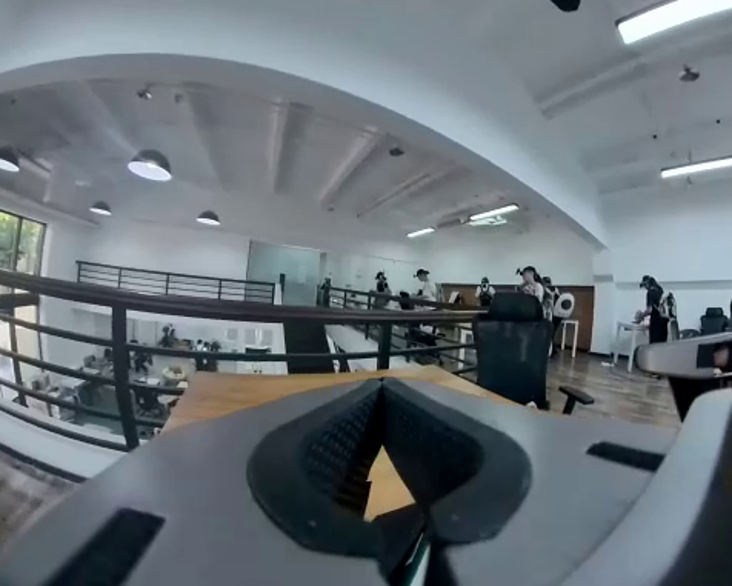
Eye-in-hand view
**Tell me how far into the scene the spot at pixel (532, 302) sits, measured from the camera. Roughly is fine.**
122 cm

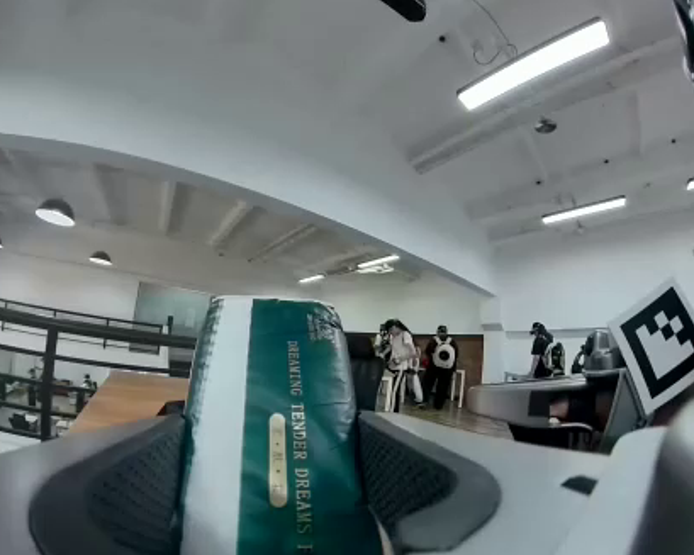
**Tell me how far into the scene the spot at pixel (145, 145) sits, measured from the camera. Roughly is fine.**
130 cm

